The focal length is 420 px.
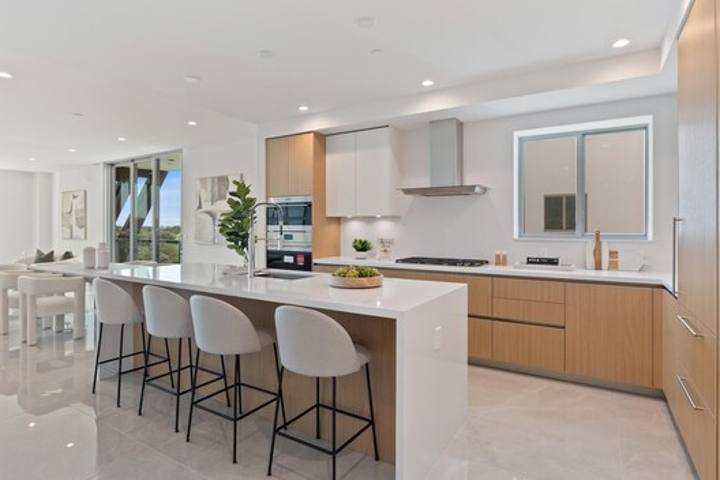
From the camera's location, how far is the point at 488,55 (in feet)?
10.6

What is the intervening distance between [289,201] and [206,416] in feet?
9.36

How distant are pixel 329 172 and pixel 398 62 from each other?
1.94 m

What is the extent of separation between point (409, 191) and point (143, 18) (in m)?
2.88

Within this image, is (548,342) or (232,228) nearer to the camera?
(232,228)

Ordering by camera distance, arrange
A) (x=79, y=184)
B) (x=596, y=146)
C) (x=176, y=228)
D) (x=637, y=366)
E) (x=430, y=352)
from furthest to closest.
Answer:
(x=79, y=184)
(x=176, y=228)
(x=596, y=146)
(x=637, y=366)
(x=430, y=352)

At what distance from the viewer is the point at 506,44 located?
3.06m

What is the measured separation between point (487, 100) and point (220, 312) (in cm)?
296

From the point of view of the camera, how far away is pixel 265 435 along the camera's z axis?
2.60 meters

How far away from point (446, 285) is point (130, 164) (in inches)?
307

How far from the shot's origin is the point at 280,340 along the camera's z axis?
2111mm

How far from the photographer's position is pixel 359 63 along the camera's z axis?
338cm

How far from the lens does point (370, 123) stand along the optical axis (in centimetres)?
458

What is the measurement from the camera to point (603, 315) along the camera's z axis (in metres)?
3.39

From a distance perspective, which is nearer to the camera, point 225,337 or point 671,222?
point 225,337

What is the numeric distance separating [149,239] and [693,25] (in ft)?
26.7

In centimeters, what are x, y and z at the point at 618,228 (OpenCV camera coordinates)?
(237, -11, 399)

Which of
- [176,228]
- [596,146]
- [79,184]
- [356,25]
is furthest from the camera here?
[79,184]

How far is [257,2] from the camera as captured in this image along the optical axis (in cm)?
242

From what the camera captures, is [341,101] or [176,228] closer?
[341,101]

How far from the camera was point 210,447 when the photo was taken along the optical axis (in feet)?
7.96

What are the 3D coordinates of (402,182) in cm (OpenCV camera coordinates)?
(49, -68, 494)

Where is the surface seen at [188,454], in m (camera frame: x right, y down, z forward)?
(-0.96, 1.20, 2.35)
